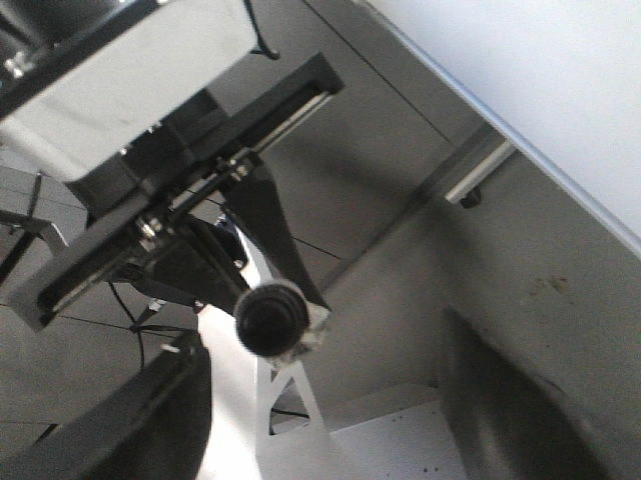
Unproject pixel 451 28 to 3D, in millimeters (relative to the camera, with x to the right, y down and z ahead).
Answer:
(134, -200, 496)

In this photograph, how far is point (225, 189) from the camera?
19.8 centimetres

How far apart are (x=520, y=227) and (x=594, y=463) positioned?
116.3 cm

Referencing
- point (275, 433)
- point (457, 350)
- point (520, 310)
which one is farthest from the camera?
point (520, 310)

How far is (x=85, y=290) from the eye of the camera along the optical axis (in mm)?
202

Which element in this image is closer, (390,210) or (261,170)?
(261,170)

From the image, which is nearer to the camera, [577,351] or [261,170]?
[261,170]

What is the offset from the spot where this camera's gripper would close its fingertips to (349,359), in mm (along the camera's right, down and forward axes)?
(82, 320, 1208)

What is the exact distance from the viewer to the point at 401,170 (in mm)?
1171

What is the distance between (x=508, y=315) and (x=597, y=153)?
2.568ft

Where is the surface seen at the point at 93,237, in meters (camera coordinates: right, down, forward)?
(-0.084, 0.003, 0.186)

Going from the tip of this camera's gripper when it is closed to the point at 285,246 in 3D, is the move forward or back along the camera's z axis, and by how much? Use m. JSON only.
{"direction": "forward", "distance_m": 0.091}

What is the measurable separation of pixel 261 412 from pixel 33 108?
49.7cm

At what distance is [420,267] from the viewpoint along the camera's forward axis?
4.207 feet

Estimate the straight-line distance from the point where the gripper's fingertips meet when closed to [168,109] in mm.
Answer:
77

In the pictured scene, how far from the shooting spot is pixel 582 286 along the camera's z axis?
1.005 m

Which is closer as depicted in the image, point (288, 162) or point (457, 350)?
point (457, 350)

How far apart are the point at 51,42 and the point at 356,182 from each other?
3.250ft

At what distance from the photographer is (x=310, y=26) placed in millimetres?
811

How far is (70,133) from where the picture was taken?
122mm

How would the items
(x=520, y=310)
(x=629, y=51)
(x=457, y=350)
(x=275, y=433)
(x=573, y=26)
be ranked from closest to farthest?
(x=457, y=350)
(x=629, y=51)
(x=573, y=26)
(x=275, y=433)
(x=520, y=310)

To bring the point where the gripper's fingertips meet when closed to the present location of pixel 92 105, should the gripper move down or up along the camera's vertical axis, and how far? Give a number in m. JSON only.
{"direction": "up", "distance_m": 0.062}

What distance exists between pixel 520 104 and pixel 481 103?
0.069 m

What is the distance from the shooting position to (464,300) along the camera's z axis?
117.2 centimetres

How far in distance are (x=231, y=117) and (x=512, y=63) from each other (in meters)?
0.325

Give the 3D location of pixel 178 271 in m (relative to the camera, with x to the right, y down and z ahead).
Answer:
(-0.055, 0.017, 0.195)

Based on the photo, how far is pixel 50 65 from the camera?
0.391 feet
